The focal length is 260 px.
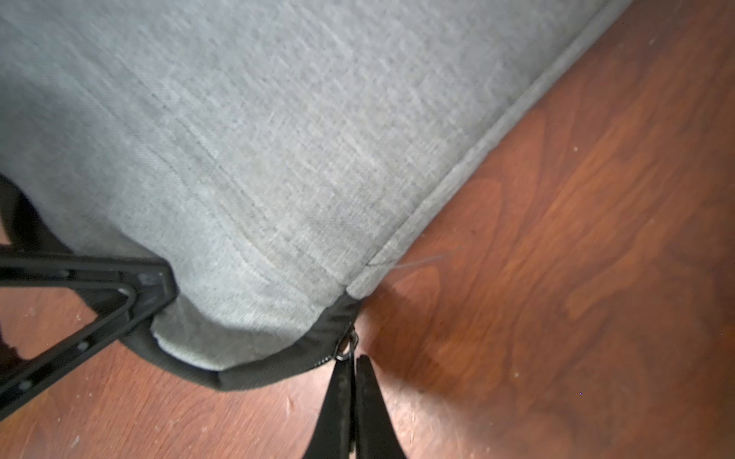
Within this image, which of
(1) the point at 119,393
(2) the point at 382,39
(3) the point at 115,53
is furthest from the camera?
(1) the point at 119,393

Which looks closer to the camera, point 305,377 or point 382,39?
point 382,39

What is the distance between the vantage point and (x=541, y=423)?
0.295ft

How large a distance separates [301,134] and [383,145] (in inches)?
0.98

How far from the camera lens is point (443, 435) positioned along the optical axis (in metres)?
0.10

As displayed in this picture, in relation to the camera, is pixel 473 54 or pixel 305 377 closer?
pixel 473 54

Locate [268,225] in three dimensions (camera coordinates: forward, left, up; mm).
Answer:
(84, 30, 1)

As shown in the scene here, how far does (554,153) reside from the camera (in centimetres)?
8.4

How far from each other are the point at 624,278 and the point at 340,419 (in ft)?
0.32

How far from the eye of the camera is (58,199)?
9.7 cm

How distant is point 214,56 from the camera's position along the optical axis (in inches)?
3.32

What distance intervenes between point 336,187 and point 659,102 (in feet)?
0.33

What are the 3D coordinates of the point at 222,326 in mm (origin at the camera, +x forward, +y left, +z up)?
(94, 50, -34)

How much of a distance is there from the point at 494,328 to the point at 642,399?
0.153 ft

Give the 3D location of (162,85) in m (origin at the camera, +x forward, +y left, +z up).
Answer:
(0.088, 0.068, 0.045)

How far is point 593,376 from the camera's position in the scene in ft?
0.28

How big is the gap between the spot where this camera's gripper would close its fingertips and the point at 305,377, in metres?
0.03

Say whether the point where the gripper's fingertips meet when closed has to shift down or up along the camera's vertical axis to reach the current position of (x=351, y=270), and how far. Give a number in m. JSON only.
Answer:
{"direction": "up", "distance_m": 0.038}

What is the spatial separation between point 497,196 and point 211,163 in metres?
0.10

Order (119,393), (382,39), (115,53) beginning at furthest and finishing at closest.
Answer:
(119,393), (115,53), (382,39)

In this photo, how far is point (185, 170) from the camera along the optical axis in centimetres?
9.4

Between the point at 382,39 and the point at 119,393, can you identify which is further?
the point at 119,393

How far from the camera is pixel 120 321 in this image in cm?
9.4

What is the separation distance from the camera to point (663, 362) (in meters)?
0.08

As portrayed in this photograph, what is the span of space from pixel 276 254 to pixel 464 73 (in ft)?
0.24

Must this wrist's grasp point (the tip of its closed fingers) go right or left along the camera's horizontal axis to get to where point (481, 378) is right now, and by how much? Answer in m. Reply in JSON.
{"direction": "right", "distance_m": 0.044}

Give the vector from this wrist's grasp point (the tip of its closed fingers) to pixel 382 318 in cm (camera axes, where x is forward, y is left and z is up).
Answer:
(0.7, -0.8, 1.7)
